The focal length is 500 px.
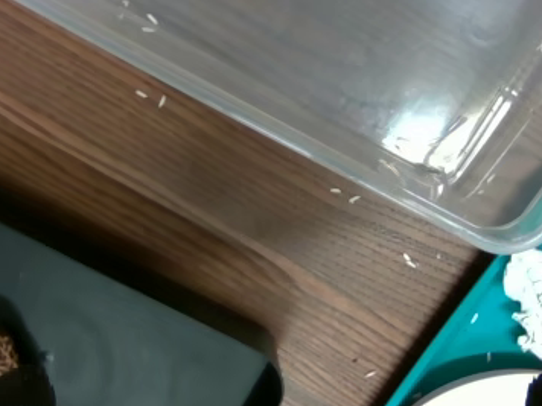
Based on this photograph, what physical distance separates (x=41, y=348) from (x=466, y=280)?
10.39 inches

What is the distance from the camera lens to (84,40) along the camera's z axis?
0.275m

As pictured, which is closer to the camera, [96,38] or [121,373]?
[96,38]

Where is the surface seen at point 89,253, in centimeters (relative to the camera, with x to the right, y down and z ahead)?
(-10.8, 3.0, 29.9)

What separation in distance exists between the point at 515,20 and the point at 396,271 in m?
0.148

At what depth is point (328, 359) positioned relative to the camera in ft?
0.987

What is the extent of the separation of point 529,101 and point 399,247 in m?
0.104

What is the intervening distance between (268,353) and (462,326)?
0.373 ft

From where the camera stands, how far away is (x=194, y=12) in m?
0.266

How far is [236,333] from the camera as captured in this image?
28.2 cm

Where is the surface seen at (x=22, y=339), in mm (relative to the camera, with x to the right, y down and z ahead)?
(-156, 86, 313)

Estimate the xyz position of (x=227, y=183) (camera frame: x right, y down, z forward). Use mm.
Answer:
(-24, -11, 284)

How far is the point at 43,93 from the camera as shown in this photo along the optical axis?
28.2 cm

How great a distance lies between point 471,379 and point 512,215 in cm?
14.2

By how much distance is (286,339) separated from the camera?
301 mm

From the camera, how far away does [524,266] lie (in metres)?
0.254

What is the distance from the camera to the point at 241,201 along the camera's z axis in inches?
11.23

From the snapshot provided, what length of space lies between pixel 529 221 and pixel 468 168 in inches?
3.81

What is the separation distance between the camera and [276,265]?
291 millimetres

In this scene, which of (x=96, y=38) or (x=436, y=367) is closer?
(x=96, y=38)

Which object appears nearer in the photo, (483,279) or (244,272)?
(483,279)
